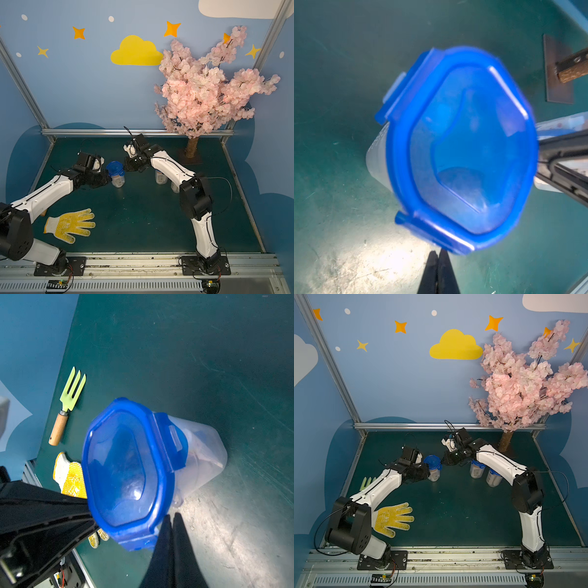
camera-to-green garden fork at (69, 401) distance: 17.5 inches.
the blue four-tabbed lid at (126, 469) → pixel (291, 574) length: 8.2 inches.
more distant of pixel (291, 574) / the blue four-tabbed lid at (126, 469): Pixel (291, 574).
farther of pixel (99, 512) and pixel (71, 559): Pixel (71, 559).
measured depth of pixel (72, 361): 18.1 inches.
